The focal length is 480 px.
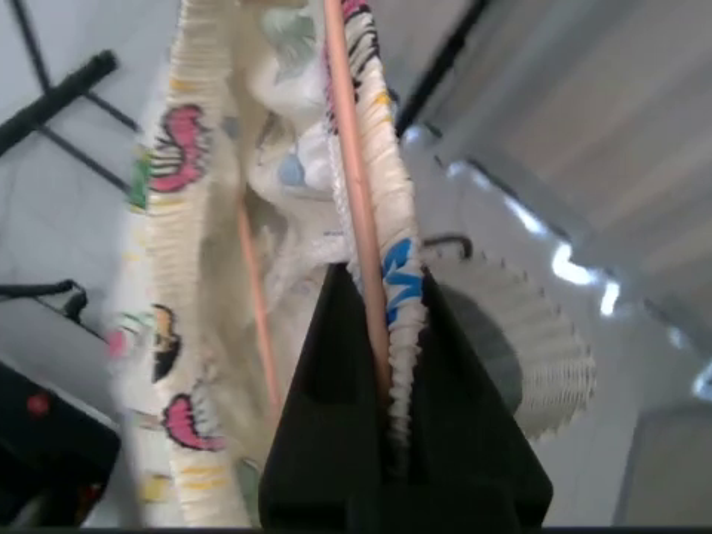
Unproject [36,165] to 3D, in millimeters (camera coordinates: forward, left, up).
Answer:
(1039, 726, 231)

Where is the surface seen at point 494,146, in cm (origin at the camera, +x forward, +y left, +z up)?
(136.2, -38.5, 33.9)

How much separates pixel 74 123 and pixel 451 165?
39.44 inches

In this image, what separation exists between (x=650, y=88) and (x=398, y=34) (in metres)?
0.65

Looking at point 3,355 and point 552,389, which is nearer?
point 3,355

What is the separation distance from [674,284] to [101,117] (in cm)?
154.0

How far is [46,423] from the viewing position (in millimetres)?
662

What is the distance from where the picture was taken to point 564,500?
1.21 meters

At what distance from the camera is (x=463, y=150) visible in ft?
4.49

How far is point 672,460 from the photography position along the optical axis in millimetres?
1225

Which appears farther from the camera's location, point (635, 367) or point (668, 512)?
point (635, 367)

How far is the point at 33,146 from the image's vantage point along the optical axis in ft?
3.45

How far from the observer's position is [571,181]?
1.32 meters

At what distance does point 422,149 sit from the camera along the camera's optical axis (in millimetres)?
1430

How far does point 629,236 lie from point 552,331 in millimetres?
625

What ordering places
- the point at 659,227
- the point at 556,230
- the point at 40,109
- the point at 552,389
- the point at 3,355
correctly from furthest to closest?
the point at 556,230, the point at 659,227, the point at 40,109, the point at 552,389, the point at 3,355

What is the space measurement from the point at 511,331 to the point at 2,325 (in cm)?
85.5

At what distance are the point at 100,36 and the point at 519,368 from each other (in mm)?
1302

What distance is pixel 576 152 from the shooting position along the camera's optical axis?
1249mm

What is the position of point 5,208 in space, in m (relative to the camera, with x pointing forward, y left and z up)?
(0.982, 0.756, 0.126)

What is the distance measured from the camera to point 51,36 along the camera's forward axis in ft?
3.83

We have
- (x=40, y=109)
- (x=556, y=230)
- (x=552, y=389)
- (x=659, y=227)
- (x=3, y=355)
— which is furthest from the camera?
(x=556, y=230)

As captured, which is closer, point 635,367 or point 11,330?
point 11,330
